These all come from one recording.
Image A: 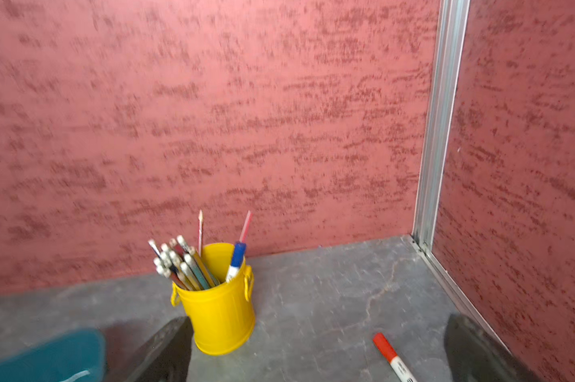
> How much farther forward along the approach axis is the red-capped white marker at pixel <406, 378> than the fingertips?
13.7 centimetres.
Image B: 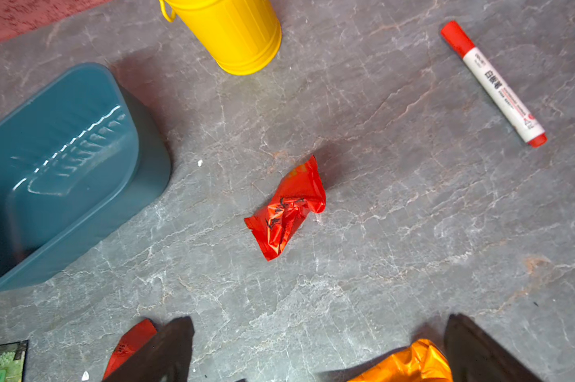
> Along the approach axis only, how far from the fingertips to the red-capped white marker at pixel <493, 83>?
21.1 centimetres.
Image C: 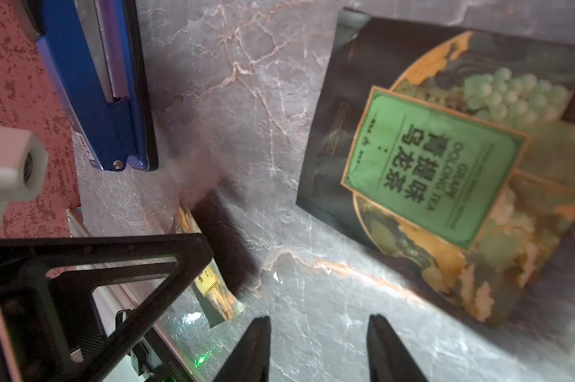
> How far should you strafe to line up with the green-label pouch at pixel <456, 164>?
Right 4.4 centimetres.
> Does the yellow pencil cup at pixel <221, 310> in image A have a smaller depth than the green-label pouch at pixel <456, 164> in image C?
No.
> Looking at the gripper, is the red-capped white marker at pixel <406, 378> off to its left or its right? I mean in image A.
Right.
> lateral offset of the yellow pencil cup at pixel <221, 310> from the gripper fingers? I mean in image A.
Left 12.7 centimetres.
